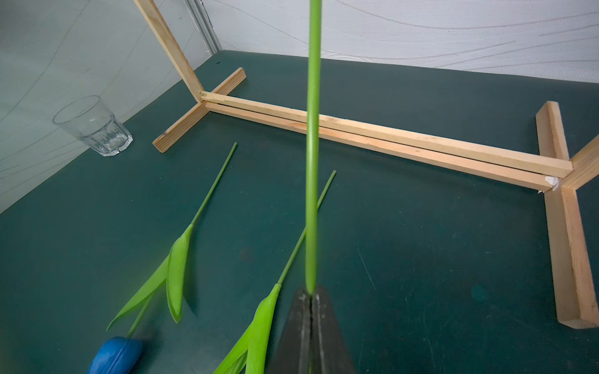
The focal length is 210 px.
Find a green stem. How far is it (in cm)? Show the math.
Position in the image: (219, 175)
Endpoints: (192, 225), (237, 143)
Apparent size = √((237 - 192)² + (225 - 143)²) = 94 px
Actual size ≈ 16.0 cm
Distance from the camera = focal length × actual size / apparent size = 210 × 16.0 / 94 = 35.7 cm
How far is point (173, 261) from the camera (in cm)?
25.8
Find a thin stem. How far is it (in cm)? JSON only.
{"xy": [148, 299], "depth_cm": 24.5}
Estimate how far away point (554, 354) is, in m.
0.171
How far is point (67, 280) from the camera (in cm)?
28.5
